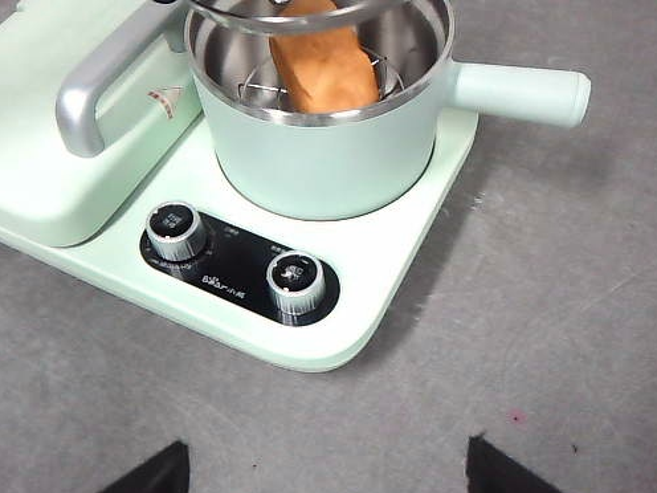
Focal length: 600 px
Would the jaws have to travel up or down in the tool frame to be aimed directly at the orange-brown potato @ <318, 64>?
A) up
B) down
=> A)
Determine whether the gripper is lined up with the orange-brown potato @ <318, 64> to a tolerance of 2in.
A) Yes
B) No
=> B)
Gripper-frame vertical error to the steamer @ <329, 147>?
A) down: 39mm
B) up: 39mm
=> B)
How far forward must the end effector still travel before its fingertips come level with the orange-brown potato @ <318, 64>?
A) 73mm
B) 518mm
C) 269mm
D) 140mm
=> C)
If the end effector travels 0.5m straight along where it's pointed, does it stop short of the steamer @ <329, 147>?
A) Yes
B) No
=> B)
